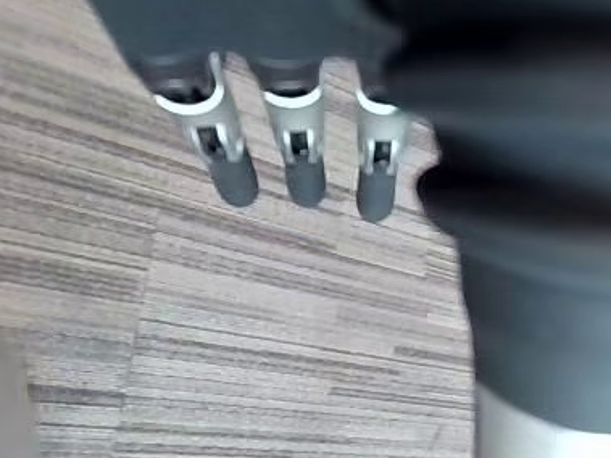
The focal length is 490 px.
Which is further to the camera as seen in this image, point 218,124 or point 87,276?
point 87,276

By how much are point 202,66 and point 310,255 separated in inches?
21.88

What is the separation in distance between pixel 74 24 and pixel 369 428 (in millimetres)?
597

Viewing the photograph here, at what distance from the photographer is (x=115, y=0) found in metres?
0.075

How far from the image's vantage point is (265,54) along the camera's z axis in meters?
0.083

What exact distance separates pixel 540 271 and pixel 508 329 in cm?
1.1

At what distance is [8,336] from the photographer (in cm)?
53.0

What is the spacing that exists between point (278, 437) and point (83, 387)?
23.2 cm

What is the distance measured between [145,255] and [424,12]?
1.865 ft

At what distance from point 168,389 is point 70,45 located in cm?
39.2

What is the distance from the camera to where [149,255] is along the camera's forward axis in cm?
58.9

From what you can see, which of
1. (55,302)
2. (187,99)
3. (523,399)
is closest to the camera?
(523,399)

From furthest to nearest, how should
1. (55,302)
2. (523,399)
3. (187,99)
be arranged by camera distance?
(55,302)
(187,99)
(523,399)

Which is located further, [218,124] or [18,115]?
[18,115]

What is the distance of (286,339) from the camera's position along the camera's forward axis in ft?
2.048

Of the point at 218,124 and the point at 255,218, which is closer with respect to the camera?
the point at 218,124

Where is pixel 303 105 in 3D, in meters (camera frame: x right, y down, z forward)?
(0.000, -0.034, 0.144)

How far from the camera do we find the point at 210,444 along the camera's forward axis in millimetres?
572

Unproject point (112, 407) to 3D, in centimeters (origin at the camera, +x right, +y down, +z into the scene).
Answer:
(-21.6, 20.1, 54.7)

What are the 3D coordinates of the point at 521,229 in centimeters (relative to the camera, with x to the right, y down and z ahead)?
(2.5, 0.0, 5.5)

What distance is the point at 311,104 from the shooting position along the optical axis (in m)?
0.145

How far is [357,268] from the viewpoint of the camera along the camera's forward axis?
26.45 inches

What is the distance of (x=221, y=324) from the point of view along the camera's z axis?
1.972 ft
